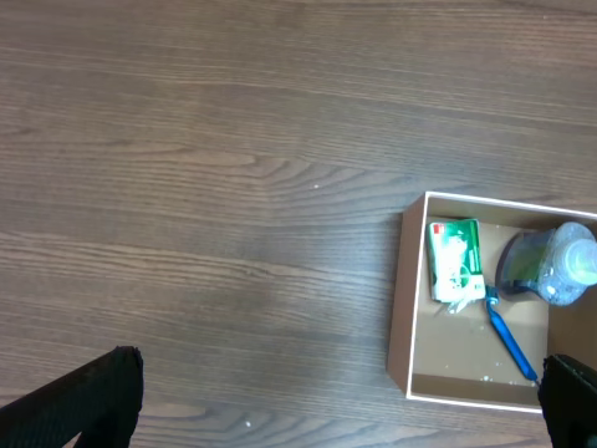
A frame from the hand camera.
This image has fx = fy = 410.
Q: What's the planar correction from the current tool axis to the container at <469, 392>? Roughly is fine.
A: 12 centimeters to the right, 24 centimeters down.
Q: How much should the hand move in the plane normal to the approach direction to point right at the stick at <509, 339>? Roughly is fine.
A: 18 centimeters to the right, 24 centimeters down.
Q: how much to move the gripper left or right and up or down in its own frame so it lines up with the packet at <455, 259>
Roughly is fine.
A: 12 centimeters to the right, 16 centimeters down.
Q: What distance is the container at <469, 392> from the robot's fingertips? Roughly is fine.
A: 34 centimeters.
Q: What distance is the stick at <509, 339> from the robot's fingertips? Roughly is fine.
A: 41 centimeters.
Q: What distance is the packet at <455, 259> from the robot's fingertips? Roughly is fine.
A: 37 centimeters.
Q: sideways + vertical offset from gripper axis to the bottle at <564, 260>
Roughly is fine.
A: 19 centimeters to the right, 11 centimeters down.
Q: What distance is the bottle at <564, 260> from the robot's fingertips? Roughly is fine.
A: 33 centimeters.
